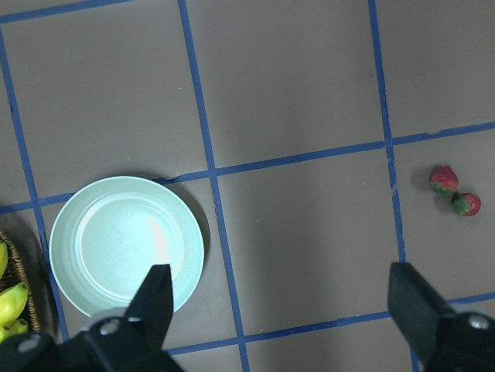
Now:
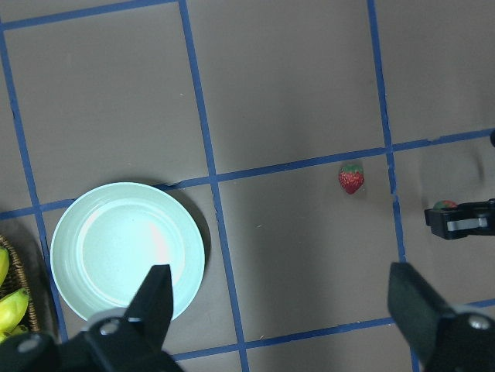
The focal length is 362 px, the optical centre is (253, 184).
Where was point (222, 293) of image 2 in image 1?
[221, 287]
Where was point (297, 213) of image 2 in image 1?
[296, 207]
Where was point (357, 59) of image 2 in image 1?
[357, 52]
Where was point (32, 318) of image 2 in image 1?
[31, 312]
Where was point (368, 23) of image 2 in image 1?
[368, 16]
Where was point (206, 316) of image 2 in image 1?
[205, 310]
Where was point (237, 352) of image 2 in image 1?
[236, 346]
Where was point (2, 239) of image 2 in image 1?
[1, 233]
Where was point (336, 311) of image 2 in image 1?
[335, 305]
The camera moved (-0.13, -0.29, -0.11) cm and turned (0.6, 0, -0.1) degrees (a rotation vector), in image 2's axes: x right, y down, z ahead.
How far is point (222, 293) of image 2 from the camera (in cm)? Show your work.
Same point in image 1: (221, 287)
Lens distortion: small
With the camera's turn undone = (221, 287) rotated by (-0.6, 0, 0.1) degrees = (221, 291)
Shift in y = 291 - 293 = -2 px, too small to triangulate
Depth ~ 48.2 cm
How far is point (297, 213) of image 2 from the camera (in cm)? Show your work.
Same point in image 1: (296, 207)
Lens distortion: small
With the camera's turn undone = (296, 207) rotated by (-0.6, 0, 0.1) degrees = (296, 211)
Shift in y = 211 - 213 = -2 px, too small to triangulate
Depth ~ 47.4 cm
